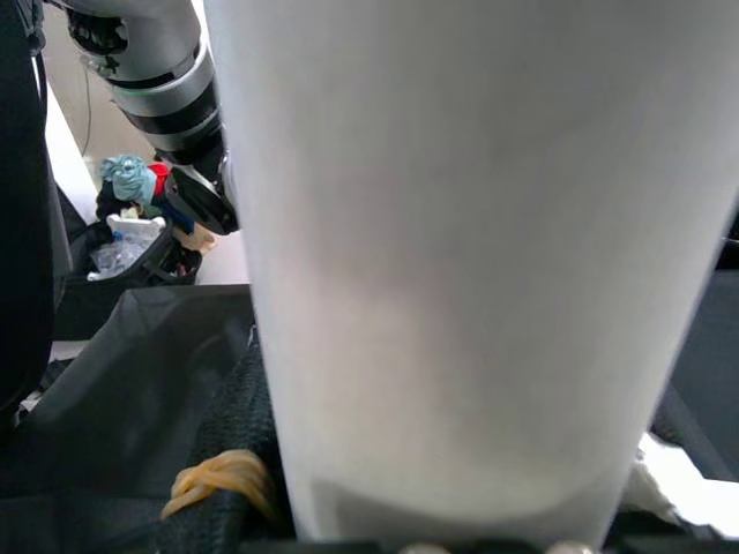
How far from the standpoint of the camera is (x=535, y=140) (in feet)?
0.128

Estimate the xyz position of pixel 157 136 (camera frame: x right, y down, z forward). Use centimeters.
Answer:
(-14.3, -9.1, 31.3)

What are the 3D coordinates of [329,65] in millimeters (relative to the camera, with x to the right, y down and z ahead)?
(-4, -18, 41)

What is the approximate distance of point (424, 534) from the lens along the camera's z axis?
62 millimetres

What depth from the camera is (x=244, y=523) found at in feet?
0.210

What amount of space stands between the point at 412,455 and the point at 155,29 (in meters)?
0.279

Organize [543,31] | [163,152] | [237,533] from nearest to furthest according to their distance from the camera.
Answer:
[543,31] < [237,533] < [163,152]

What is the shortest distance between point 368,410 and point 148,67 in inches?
11.21

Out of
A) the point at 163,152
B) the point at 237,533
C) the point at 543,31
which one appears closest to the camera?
the point at 543,31

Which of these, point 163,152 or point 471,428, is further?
point 163,152

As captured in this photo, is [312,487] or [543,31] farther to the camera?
[312,487]

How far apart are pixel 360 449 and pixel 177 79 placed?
0.957 ft

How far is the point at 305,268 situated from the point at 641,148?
0.111 ft

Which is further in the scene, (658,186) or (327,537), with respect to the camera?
(327,537)

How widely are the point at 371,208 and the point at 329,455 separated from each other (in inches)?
1.35

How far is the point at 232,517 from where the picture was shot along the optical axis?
6.3cm

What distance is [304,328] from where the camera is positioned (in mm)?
54

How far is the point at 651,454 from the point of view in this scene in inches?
2.61

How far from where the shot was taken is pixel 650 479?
0.065 metres

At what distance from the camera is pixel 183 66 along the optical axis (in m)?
0.282

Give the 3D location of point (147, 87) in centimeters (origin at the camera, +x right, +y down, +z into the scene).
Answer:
(-13.6, -11.2, 28.2)

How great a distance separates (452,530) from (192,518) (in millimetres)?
35

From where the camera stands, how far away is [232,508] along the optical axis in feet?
0.210
